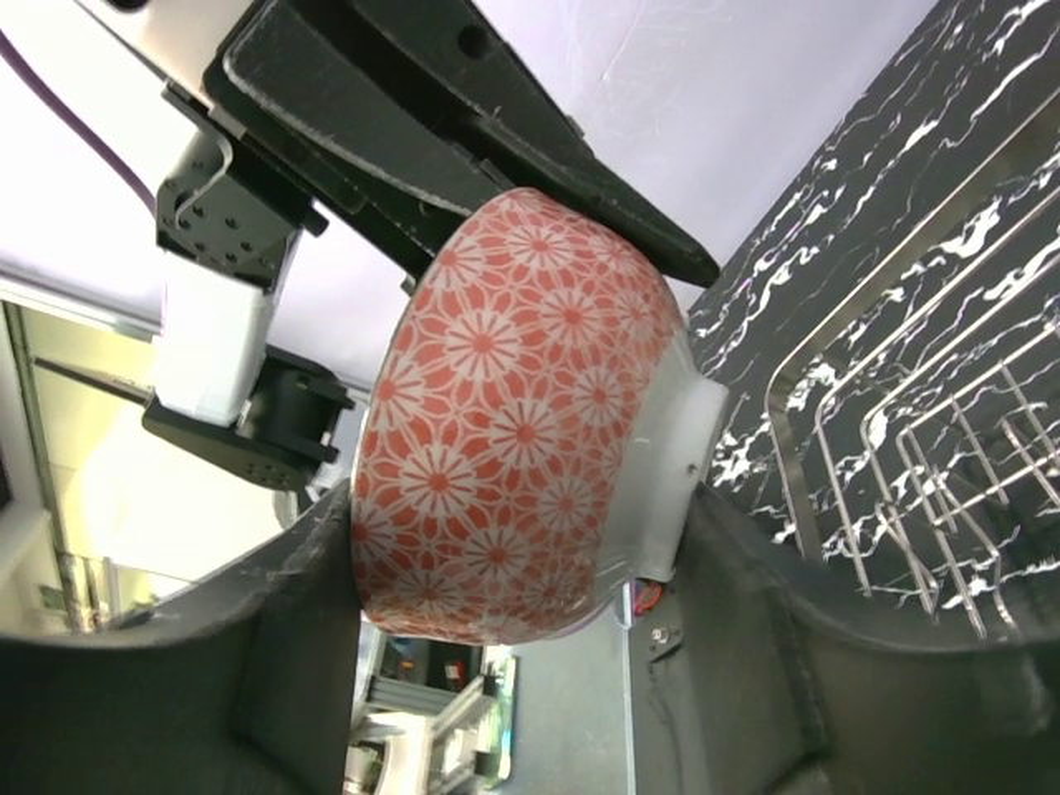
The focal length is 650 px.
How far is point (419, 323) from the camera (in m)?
0.116
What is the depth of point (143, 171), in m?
0.701
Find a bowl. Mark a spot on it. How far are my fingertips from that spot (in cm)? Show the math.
Where the fingertips would meet: at (528, 489), depth ≈ 14.9 cm
Bowl: at (539, 434), depth ≈ 11.5 cm
Forward = object depth - fingertip depth = 11.5 - 14.9 = -3.4 cm
Right of the fingertips ≈ 0.2 cm
Down from the fingertips ≈ -1.4 cm
Total distance = sqrt(forward^2 + right^2 + down^2) = sqrt((-3.4)^2 + 0.2^2 + (-1.4)^2) = 3.7 cm
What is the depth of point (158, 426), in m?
0.445
